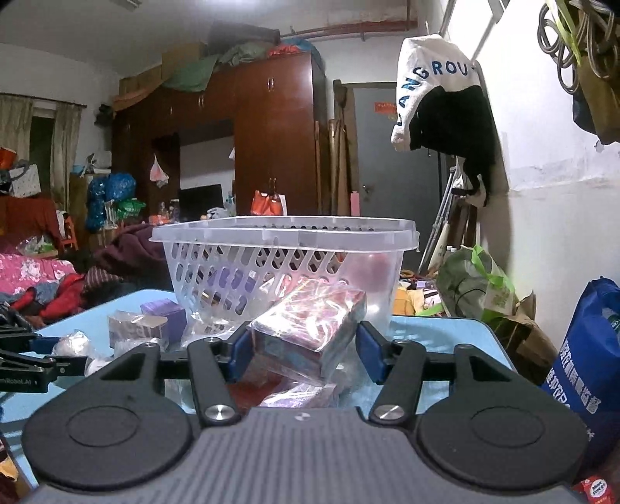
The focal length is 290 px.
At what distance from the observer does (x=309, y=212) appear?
2455 mm

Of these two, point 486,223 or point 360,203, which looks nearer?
point 486,223

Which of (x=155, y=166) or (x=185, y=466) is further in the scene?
(x=155, y=166)

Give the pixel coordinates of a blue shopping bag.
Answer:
(589,372)

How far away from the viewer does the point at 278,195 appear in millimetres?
2470

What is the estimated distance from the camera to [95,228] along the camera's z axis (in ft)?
8.698

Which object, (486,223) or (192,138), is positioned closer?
(486,223)

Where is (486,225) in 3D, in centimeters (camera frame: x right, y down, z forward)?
(87.0, -15.8, 120.1)

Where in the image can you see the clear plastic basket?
[287,264]

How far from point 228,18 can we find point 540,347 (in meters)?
3.781

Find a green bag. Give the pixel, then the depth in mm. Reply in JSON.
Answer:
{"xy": [481, 287], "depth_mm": 822}

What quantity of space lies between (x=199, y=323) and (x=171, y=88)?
10.999 ft

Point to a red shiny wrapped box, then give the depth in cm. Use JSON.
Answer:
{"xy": [310, 330], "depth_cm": 12.4}

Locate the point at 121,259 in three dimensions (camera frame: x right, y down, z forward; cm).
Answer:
(-72.7, 0.4, 96.0)

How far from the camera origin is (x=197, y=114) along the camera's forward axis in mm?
2559

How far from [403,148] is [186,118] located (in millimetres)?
2465

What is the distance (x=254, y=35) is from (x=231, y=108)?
92.9 cm

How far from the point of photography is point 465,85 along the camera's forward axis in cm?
102.1

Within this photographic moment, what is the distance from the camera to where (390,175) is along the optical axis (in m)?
2.526

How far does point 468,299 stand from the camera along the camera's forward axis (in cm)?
87.3

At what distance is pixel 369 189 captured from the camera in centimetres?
259.8
